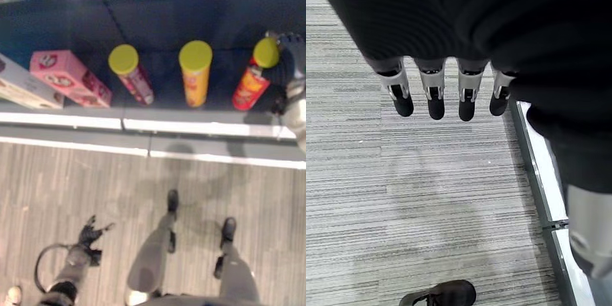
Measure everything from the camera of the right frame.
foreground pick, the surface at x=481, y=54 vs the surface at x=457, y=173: The surface at x=481, y=54
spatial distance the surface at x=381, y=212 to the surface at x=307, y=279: 21.5 centimeters
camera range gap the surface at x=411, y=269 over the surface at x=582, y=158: 46.1 centimeters
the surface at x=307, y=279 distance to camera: 49.1 centimeters
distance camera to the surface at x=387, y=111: 72.6 centimeters
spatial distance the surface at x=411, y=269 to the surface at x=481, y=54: 57.0 centimeters
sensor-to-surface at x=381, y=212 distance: 57.5 centimeters
